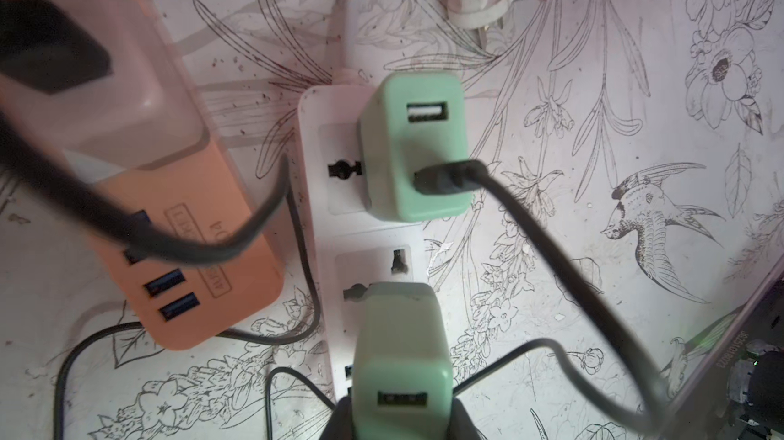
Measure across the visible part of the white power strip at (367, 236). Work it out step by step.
Real span ≈ 4.8 cm
Edge pixels: (311, 245), (421, 229)
Span in pixels = √((421 - 311)² + (245 - 229)²) = 111 px
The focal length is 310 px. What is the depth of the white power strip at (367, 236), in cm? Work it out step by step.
Depth = focal length × real span / span in pixels = 310 × 4.8 / 111 = 13.4 cm
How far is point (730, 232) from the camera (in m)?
0.28
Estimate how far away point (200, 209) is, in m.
0.11
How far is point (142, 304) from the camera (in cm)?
10.9
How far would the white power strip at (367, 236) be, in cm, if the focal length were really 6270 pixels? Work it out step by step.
Depth = focal length × real span / span in pixels = 6270 × 4.8 / 111 = 271.1 cm
